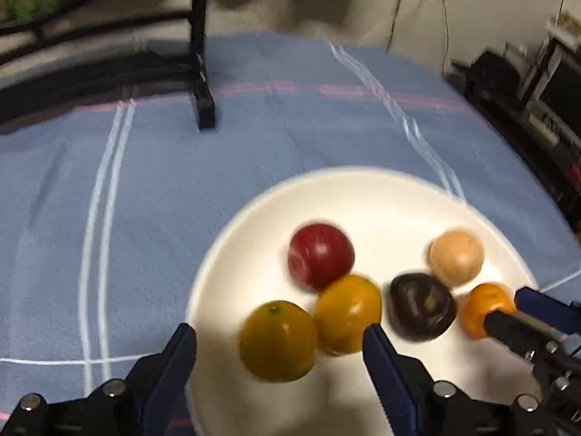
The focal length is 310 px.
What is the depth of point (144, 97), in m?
0.30
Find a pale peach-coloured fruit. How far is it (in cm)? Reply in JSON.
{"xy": [457, 255], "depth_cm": 18.8}
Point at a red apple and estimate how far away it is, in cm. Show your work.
Location: (320, 255)
Opposite edges: (289, 273), (346, 235)
Apparent size = sqrt((346 - 289)^2 + (273 - 235)^2) = 69 px
Physical size: about 3.9 cm
Distance from the camera = focal length * physical size / apparent size = 310 * 3.9 / 69 = 17.5 cm
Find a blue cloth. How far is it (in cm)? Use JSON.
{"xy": [78, 230], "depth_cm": 18.7}
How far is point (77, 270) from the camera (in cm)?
17.1
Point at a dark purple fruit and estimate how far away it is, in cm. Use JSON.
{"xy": [422, 306], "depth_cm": 16.6}
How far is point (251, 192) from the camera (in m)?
0.23
